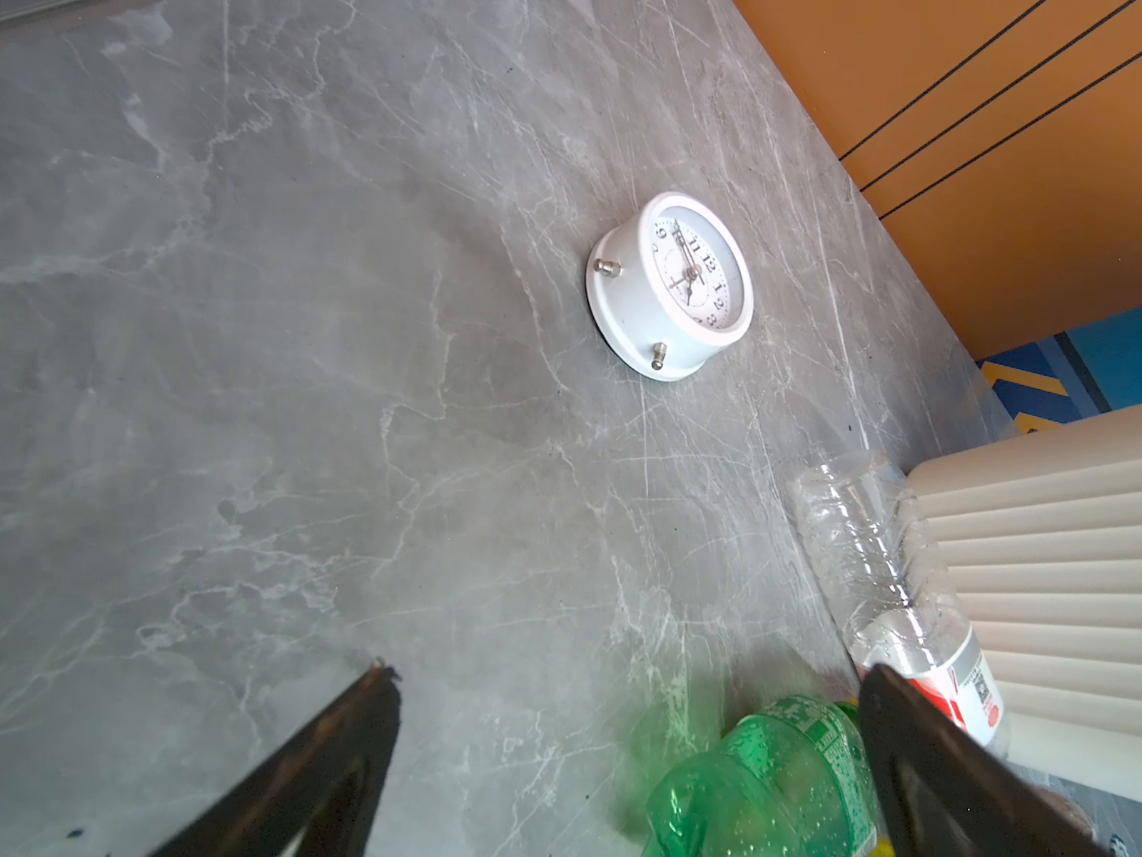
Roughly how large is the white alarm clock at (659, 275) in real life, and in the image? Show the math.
Actual size ≈ 7.4 cm
Endpoints: (622, 224), (716, 352)
Apparent size = √((716 − 622)² + (352 − 224)²) = 159 px
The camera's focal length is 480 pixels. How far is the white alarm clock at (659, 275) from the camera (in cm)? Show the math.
Distance = focal length × actual size ÷ apparent size = 480 × 7.4 ÷ 159 = 22.3 cm
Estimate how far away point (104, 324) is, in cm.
15.2
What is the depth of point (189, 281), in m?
0.17
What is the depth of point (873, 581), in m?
0.27
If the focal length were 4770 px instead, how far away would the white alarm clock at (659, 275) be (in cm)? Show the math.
Distance = focal length × actual size ÷ apparent size = 4770 × 7.4 ÷ 159 = 222.0 cm
